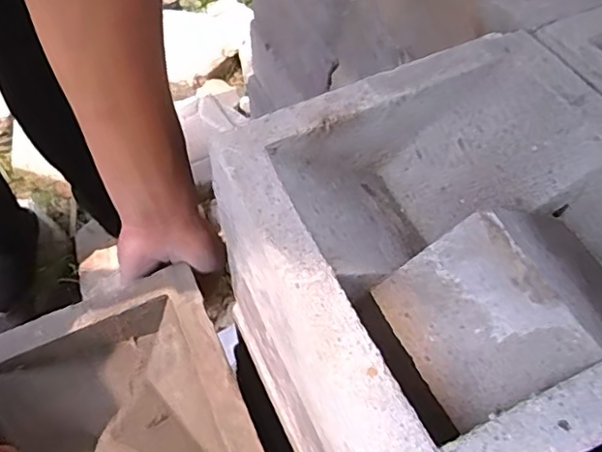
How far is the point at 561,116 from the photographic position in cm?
31.1

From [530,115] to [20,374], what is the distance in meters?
0.40

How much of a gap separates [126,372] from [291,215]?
0.26m

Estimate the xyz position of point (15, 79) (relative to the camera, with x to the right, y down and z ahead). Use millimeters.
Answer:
(-308, -158, 593)

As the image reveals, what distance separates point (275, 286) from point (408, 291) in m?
0.07

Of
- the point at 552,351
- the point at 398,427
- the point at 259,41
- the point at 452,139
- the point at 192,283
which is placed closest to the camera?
the point at 398,427

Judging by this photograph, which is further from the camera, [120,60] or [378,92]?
[120,60]

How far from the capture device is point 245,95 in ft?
3.54

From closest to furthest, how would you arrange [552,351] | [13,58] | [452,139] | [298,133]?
[552,351] < [298,133] < [452,139] < [13,58]

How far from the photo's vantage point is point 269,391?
448mm

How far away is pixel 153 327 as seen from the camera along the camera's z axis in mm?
471

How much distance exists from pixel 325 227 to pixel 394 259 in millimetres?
43

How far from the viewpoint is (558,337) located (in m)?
0.25

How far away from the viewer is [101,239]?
876mm

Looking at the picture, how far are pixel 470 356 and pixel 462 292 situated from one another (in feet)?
0.09

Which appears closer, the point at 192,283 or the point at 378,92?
the point at 378,92

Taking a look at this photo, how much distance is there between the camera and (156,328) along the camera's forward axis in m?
0.47

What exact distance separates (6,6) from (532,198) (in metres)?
0.52

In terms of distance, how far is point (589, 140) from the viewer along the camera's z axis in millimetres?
303

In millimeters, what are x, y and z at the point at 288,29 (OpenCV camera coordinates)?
(-15, -238, 678)

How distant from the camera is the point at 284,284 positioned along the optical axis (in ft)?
0.84

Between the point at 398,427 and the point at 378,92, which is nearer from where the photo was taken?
the point at 398,427

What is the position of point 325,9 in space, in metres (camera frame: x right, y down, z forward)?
(0.024, -0.223, 0.576)
